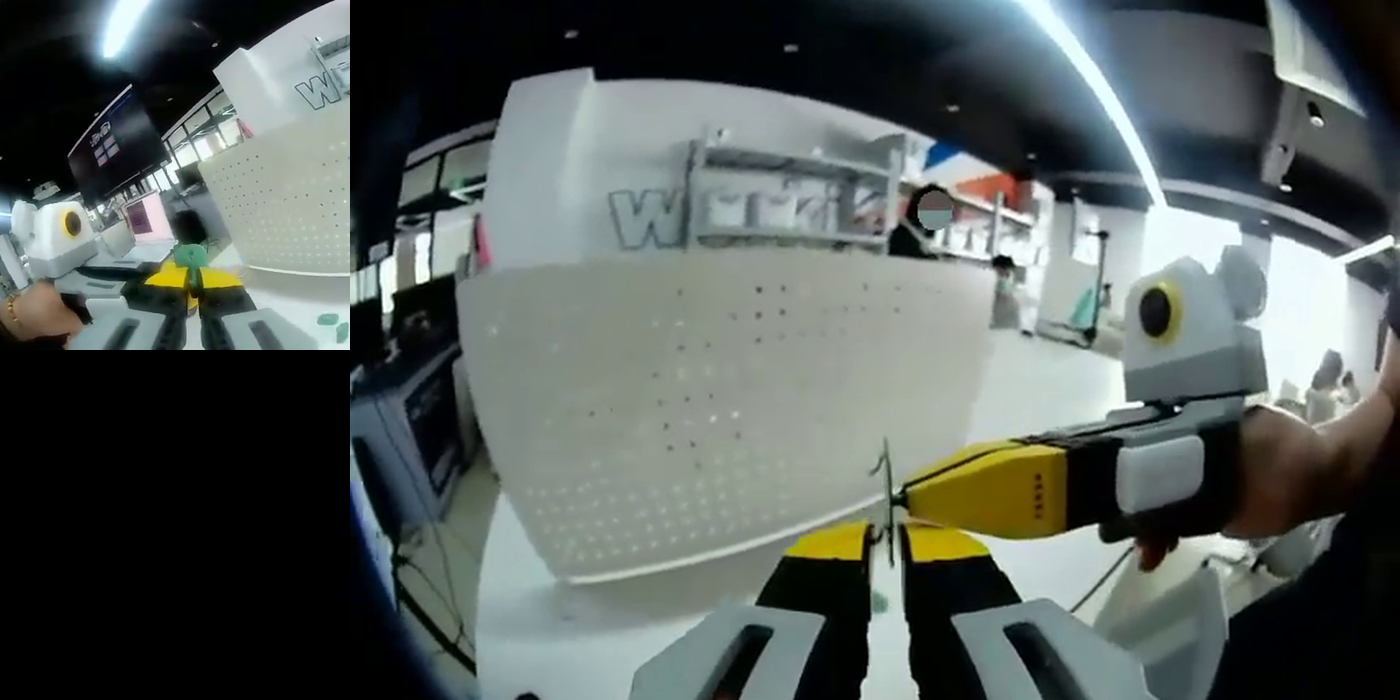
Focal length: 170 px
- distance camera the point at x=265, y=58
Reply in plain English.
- In camera coordinates, the point at x=265, y=58 has a depth of 2.04 m.
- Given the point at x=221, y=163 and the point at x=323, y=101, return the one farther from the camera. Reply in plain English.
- Of the point at x=221, y=163 and the point at x=323, y=101, the one with the larger depth is the point at x=323, y=101.
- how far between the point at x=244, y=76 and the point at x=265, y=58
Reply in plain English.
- The real-world distance between the point at x=244, y=76 and the point at x=265, y=58 is approximately 0.51 m.
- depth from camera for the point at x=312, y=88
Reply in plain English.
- Seen from the camera, the point at x=312, y=88 lies at a depth of 1.68 m.
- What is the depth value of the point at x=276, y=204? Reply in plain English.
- The depth of the point at x=276, y=204 is 0.32 m.
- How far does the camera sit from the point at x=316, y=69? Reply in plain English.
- The z-distance from the camera to the point at x=316, y=69 is 1.48 m.
